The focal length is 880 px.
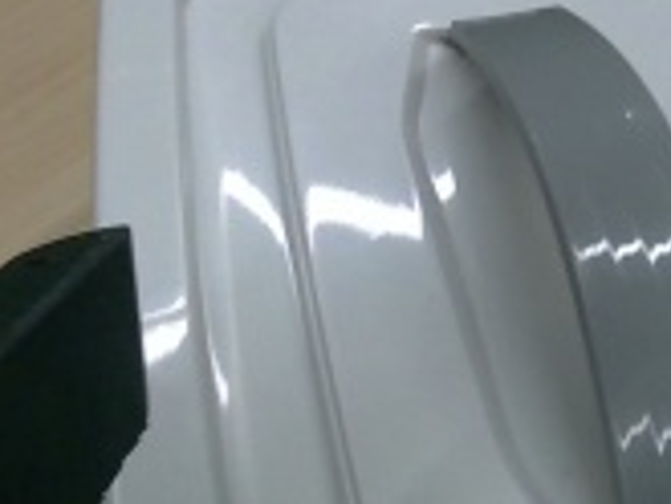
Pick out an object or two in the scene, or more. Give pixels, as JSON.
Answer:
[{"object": "grey handle", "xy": [624, 278]}]

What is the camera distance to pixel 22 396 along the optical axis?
74 millimetres

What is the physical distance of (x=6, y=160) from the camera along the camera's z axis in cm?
34.8

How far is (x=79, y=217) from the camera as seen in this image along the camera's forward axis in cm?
33.2

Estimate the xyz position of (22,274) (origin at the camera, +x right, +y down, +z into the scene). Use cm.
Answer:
(-2.9, 0.2, 8.5)

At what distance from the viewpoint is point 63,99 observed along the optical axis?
366 millimetres

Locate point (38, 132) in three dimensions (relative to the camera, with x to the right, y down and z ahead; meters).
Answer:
(-0.114, -0.047, 0.356)

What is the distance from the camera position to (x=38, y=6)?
0.398 metres

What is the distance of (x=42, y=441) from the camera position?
78mm

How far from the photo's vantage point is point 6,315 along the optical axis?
0.250 ft

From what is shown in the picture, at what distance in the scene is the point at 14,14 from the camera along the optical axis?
396 millimetres
